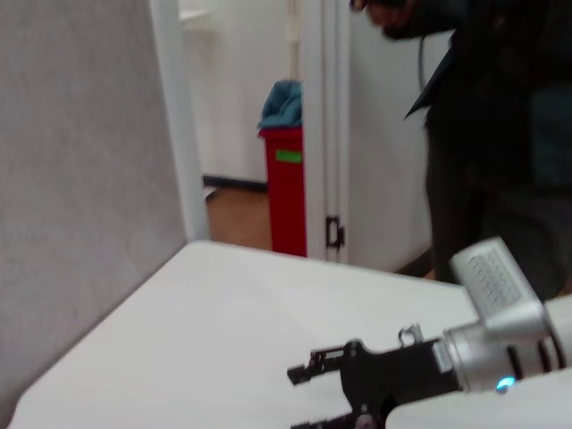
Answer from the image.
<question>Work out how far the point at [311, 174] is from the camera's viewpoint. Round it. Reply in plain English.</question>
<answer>114 centimeters.</answer>
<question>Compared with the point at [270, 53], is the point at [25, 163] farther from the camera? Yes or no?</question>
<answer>No</answer>
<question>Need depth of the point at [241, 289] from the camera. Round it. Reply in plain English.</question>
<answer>The depth is 73 centimeters.</answer>
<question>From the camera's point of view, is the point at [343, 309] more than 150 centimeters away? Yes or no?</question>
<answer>No</answer>
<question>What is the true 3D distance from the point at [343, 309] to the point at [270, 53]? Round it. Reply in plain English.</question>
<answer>My estimate is 145 centimeters.</answer>
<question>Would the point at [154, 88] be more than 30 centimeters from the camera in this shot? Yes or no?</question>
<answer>Yes</answer>
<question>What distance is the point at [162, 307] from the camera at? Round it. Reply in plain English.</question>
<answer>Somewhere near 71 centimeters.</answer>
